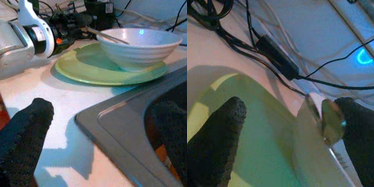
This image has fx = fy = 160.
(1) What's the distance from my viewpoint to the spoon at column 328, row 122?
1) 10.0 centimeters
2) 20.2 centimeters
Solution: 1
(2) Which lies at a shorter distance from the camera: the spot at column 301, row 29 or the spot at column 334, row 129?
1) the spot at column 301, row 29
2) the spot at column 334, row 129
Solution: 2
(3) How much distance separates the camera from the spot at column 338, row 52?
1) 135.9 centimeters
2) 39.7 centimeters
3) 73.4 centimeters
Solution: 2
